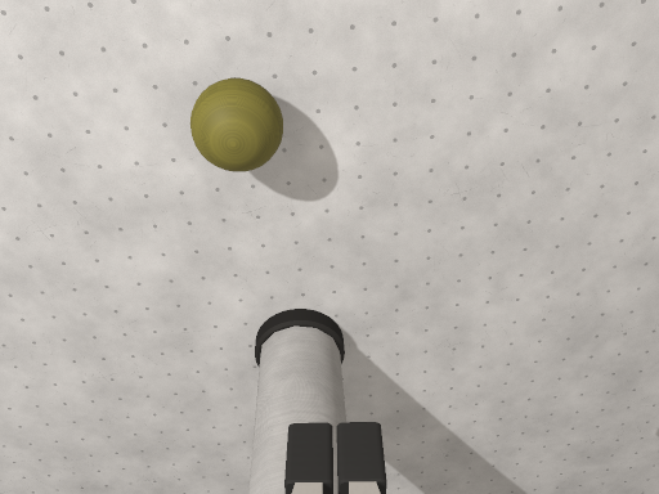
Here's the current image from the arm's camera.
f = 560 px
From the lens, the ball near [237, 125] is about 0.373 meters away.
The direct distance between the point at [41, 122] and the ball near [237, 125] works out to 0.172 meters.
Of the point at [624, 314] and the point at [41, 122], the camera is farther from the point at [624, 314].
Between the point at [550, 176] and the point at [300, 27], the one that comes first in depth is the point at [300, 27].
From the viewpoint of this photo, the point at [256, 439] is 0.442 meters away.
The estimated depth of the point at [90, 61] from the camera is 0.407 meters.
